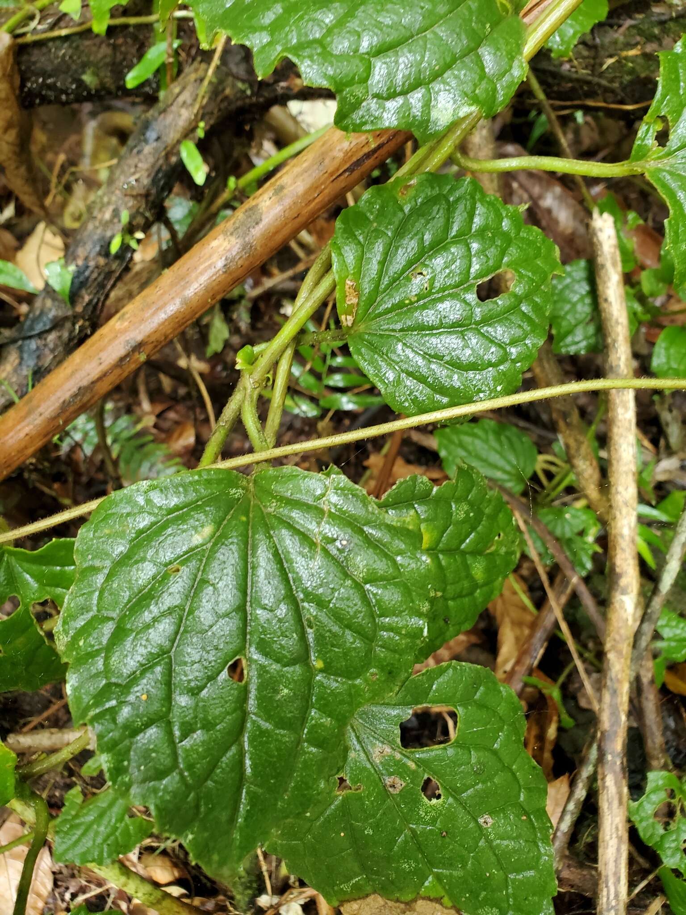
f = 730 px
### Estimate the chewed leaf hole @ (429, 728)'s real width, not how big it looks in the image. Answer in a sentence.
The span of the chewed leaf hole @ (429, 728) from edge to edge is 1.6 centimeters.

### what is distance of the dry brown leaf @ (510, 624) to the camera
Answer in a sentence.
From the lens, the dry brown leaf @ (510, 624) is about 28.6 centimeters away.

### Looking at this picture, how long is the chewed leaf hole @ (429, 728)? Answer in a sentence.
The real-world length of the chewed leaf hole @ (429, 728) comes to approximately 2.2 centimeters.

